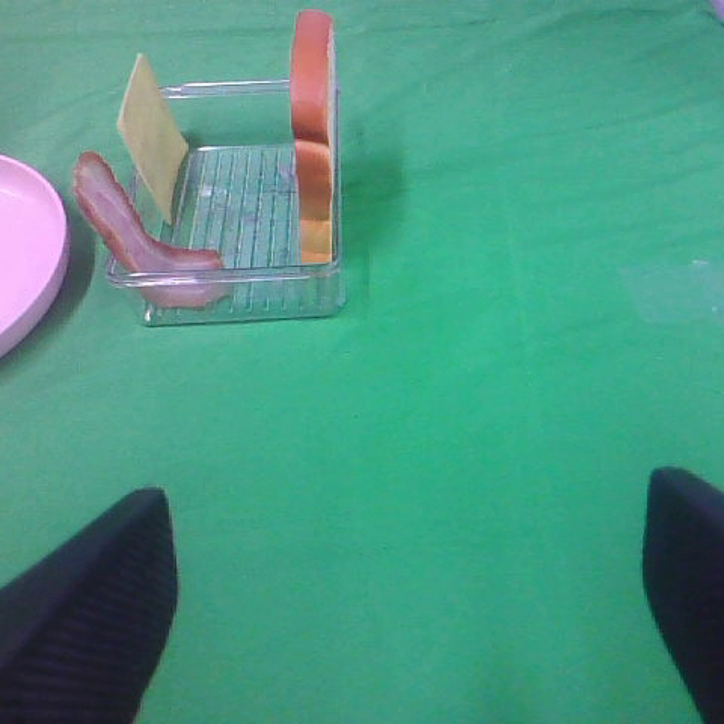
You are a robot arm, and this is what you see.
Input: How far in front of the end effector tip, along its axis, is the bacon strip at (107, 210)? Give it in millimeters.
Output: 326 millimeters
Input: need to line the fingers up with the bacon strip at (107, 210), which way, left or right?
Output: left
